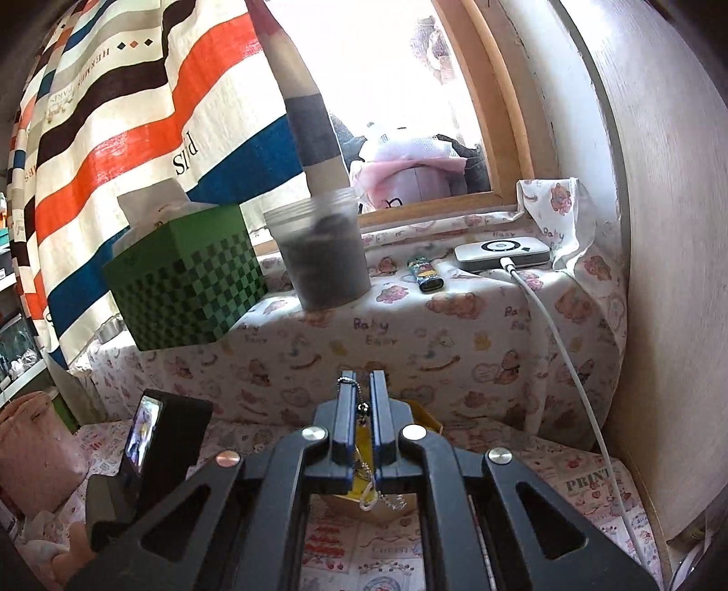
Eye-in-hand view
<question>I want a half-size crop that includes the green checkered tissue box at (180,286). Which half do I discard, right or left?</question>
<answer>Right.</answer>
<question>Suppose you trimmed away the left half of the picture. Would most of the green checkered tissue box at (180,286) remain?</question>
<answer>No.</answer>
